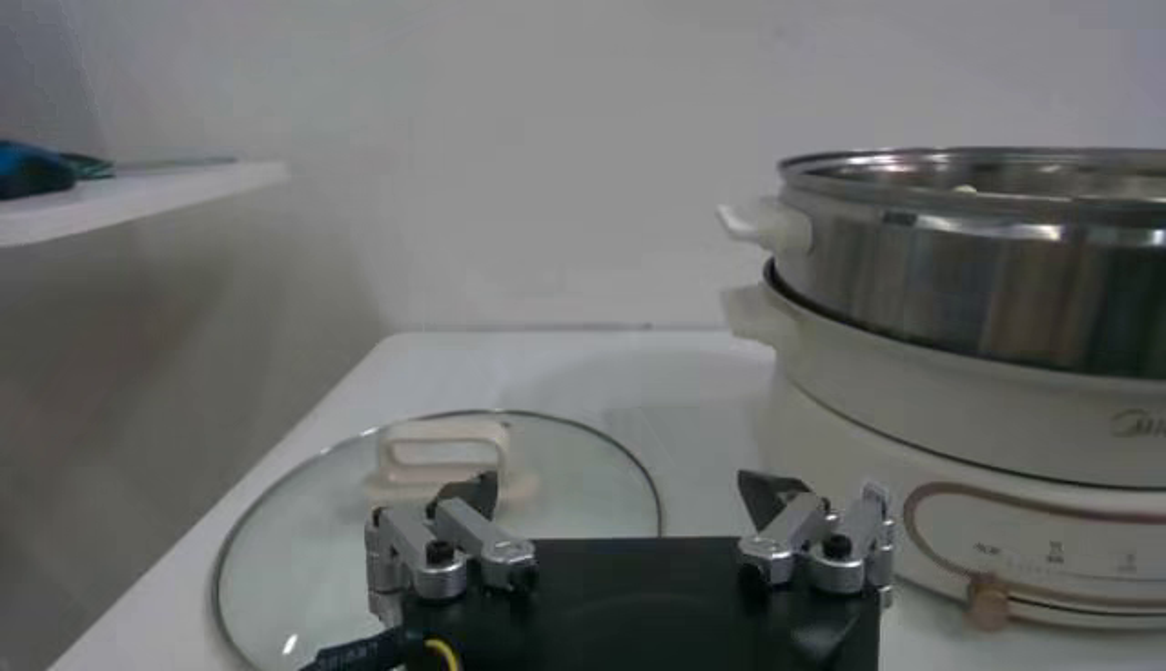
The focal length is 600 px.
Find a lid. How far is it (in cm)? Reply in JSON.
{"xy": [576, 489], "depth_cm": 43.4}
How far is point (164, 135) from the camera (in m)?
0.678
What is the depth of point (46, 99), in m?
0.670
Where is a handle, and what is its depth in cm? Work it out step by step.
Position in the image: (767, 225)
Edges: (722, 225), (811, 225)
Size in pixels = 811 - 722 = 89 px
Actual size ~ 4.9 cm
Depth = focal length * actual size / size in pixels = 600 * 4.9 / 89 = 33.0 cm
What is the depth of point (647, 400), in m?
0.567
